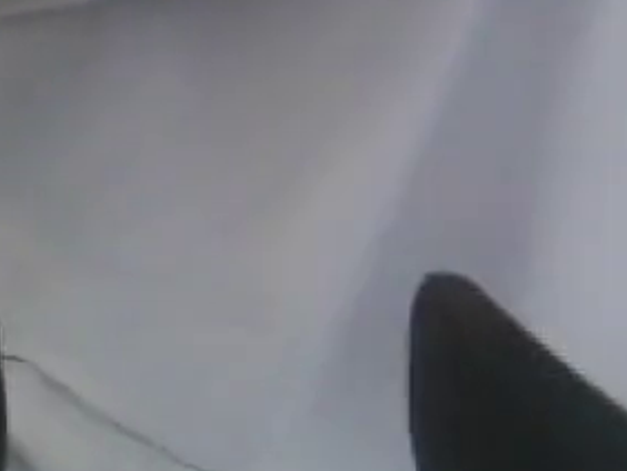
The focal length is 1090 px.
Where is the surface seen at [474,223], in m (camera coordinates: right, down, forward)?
(0.032, -0.003, 0.230)

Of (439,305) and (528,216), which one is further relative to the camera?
(528,216)

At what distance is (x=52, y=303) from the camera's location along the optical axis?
284 mm

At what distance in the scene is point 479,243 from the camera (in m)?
0.231

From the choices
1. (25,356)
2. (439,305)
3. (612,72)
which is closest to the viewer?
(439,305)

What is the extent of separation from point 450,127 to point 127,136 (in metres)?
0.077

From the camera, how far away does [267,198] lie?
25.0cm

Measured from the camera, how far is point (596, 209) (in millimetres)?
219

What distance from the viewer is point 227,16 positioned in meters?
0.237

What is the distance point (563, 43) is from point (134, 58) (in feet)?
0.310

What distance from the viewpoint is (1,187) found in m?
0.275

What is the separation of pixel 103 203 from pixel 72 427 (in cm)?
6.8

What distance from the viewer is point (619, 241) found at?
219mm

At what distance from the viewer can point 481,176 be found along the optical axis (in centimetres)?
22.7

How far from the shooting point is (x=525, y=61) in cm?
21.6

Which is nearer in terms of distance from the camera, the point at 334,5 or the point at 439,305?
the point at 439,305

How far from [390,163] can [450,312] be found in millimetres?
126

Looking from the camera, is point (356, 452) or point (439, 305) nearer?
point (439, 305)

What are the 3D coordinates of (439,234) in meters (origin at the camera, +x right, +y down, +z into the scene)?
(0.026, -0.001, 0.235)

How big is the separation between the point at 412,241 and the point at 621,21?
2.45 inches

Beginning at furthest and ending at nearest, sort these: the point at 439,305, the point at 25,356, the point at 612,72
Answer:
the point at 25,356
the point at 612,72
the point at 439,305

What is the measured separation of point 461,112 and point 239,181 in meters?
0.055

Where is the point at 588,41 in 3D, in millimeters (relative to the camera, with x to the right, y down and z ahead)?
(51, -36, 210)
